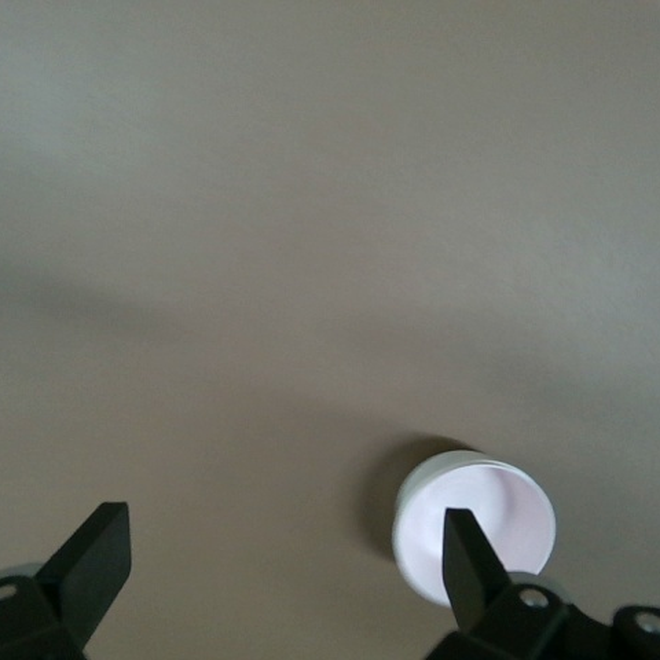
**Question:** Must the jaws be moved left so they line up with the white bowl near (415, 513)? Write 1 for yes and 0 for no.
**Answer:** 0

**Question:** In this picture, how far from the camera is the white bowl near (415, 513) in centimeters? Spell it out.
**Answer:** Forty centimetres

